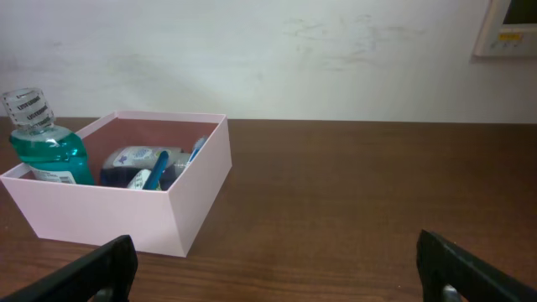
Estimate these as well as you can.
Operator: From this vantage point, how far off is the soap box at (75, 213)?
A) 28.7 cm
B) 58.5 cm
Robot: A
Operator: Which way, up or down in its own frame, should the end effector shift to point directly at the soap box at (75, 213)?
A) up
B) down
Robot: B
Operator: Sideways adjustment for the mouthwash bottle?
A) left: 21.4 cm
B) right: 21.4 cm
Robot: A
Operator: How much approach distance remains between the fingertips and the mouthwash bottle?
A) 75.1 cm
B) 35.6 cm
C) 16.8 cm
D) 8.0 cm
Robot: C
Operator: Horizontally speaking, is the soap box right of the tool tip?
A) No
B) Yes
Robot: A
